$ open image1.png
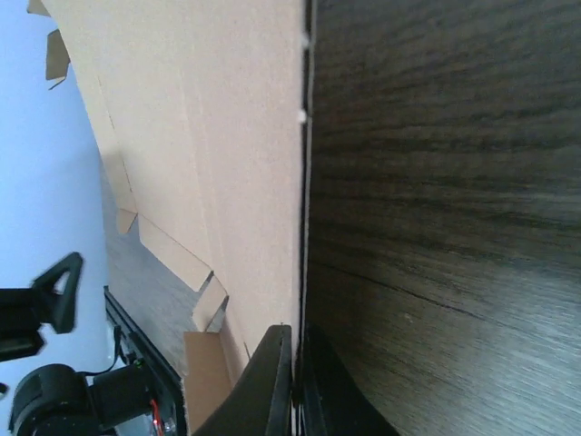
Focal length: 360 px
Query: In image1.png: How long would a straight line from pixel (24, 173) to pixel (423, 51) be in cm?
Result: 68.3 cm
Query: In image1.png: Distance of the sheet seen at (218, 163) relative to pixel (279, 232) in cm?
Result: 5.6 cm
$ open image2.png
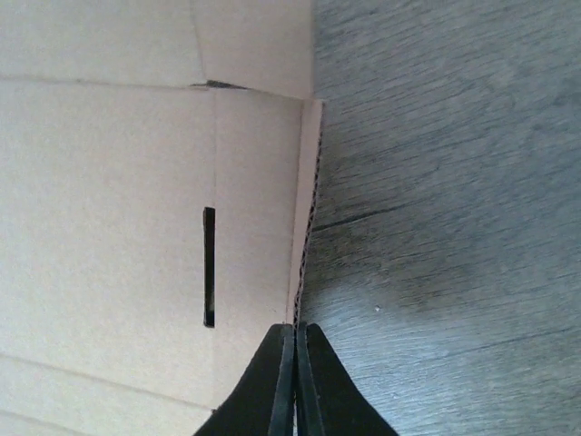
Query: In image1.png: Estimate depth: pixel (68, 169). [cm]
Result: 63.6 cm
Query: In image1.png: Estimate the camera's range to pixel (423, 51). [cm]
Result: 13.1 cm
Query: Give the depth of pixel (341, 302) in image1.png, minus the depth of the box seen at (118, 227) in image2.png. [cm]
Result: 2.5 cm
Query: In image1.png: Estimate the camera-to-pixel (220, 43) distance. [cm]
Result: 16.0 cm
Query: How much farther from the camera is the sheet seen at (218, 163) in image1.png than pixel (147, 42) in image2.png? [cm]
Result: 5.6 cm
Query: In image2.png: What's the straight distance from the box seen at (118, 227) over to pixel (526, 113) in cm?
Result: 16.0 cm
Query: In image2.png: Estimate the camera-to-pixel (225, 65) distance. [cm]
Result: 13.3 cm
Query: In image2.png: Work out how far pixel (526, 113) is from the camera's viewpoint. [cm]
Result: 11.5 cm
